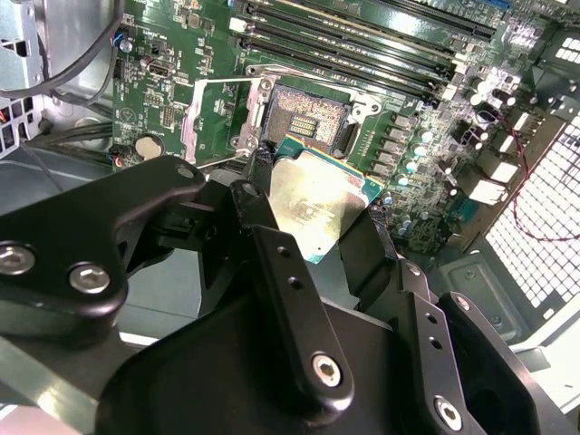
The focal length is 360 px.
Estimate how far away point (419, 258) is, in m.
0.344
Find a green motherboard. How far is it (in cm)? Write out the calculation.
Position in the image: (375, 82)
Endpoints: (114, 126), (536, 126)
Apparent size = 536 - 114 = 422 px
Real size: about 31.7 cm
Depth = focal length * real size / apparent size = 360 * 31.7 / 422 = 27.0 cm
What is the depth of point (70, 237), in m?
0.068
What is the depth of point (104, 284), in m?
0.063
